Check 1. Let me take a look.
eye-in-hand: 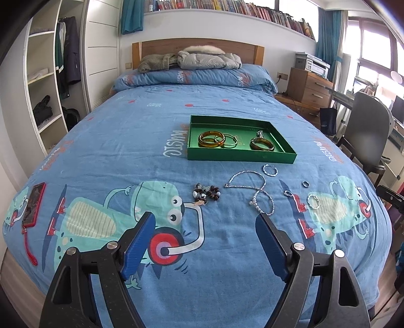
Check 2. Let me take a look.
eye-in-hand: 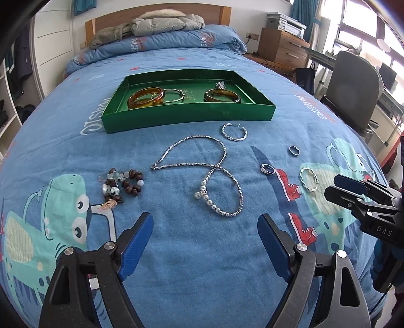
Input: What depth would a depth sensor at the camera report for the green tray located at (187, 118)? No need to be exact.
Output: Approximately 23 cm.
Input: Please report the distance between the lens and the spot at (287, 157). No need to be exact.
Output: Approximately 21 cm.
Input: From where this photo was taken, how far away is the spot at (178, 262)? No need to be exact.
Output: Approximately 13 cm.
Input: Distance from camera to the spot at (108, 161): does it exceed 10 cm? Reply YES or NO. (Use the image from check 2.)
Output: YES.
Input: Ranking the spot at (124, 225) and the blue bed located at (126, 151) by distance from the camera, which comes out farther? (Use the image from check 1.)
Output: The blue bed located at (126, 151).
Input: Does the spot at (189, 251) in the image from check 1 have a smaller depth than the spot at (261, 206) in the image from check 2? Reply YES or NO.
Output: NO.
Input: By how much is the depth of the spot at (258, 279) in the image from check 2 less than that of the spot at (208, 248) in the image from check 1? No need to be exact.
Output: 11 cm.
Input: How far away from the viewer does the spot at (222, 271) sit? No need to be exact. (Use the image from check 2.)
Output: Approximately 12 cm.
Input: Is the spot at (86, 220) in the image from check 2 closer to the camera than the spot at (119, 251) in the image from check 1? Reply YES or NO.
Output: NO.
